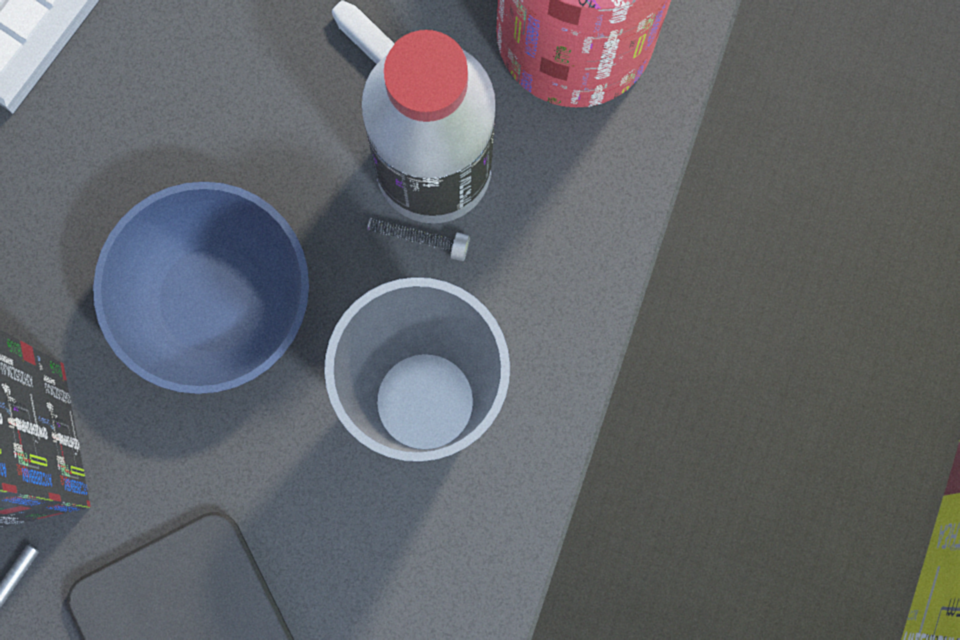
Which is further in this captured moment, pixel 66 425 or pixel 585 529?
pixel 585 529

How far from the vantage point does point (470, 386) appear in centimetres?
68.9

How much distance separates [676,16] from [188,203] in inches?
9.04

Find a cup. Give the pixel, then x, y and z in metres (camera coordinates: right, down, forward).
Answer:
(417, 369), at (-0.027, 0.021, 0.692)

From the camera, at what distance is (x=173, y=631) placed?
0.670m

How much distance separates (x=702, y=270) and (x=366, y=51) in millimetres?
773

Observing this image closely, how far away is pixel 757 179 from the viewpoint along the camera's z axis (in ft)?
4.765

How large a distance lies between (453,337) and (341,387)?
0.069m

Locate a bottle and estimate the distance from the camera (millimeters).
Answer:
[430,127], 593 millimeters

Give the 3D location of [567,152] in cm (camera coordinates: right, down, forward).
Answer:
(3.8, -7.3, 71.2)

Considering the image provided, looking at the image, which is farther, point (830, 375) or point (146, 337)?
point (830, 375)

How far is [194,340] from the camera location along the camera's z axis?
693mm

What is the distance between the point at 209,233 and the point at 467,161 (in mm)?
136

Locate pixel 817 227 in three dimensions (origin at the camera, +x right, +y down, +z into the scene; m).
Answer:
(0.300, -0.082, 1.446)

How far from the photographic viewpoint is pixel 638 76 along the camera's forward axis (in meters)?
0.705

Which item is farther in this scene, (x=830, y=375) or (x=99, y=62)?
(x=830, y=375)

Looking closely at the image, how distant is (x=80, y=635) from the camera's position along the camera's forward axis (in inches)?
26.41

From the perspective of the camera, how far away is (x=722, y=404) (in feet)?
4.660

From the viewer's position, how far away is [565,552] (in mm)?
1399
